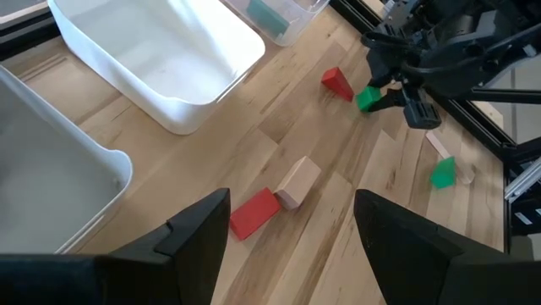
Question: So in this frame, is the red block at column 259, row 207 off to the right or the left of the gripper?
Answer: left

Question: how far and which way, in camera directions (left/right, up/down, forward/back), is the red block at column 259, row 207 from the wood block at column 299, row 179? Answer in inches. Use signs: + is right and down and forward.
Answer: (-1.9, 1.2, -0.8)

